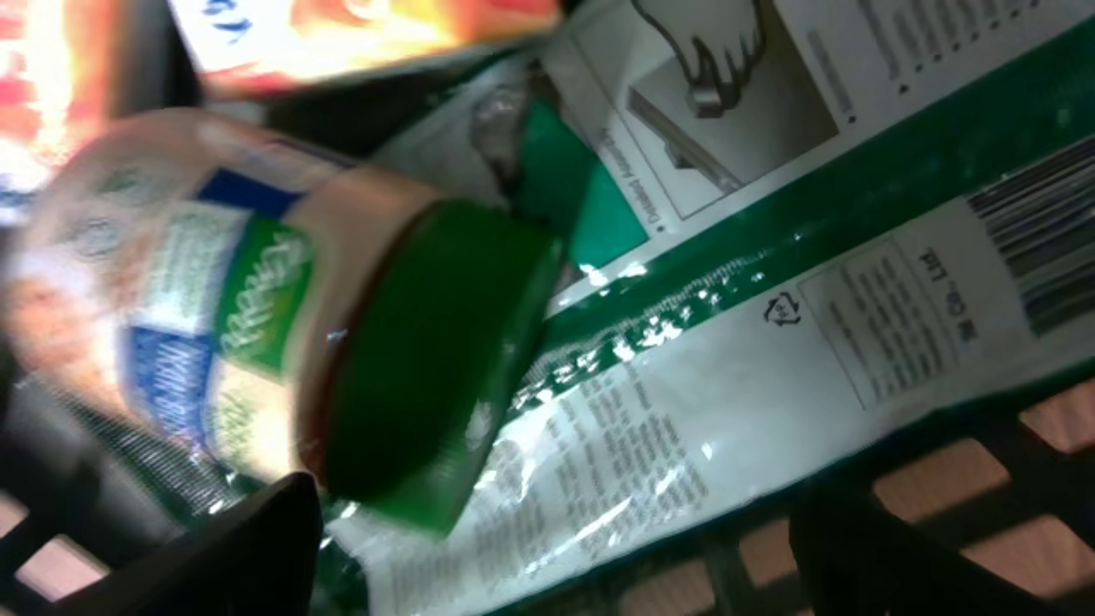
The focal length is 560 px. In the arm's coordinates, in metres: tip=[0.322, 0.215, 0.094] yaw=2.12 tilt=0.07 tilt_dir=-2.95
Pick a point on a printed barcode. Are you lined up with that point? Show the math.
Printed barcode: pixel (1035, 207)
Going straight down, the gripper lands at: (544, 357)
Offset right in the image ≈ 0.103 m
Offset up in the image ≈ 0.045 m
Image right, in the arm's axes = (cos(yaw), sin(yaw)) = (cos(2.12), sin(2.12)) = (-0.522, 0.853)
Image up, in the arm's axes = (-sin(yaw), cos(yaw)) = (-0.853, -0.522)
Move = offset right × image right + offset up × image up = 0.103 × (-0.522, 0.853) + 0.045 × (-0.853, -0.522) = (-0.092, 0.064) m
New position = tip + move = (0.322, 0.215) + (-0.092, 0.064) = (0.230, 0.279) m
Distance to move = √((-0.092)² + 0.064²) = 0.112 m
Lined up (within 0.02 m)? 0.112 ≥ 0.02, so no
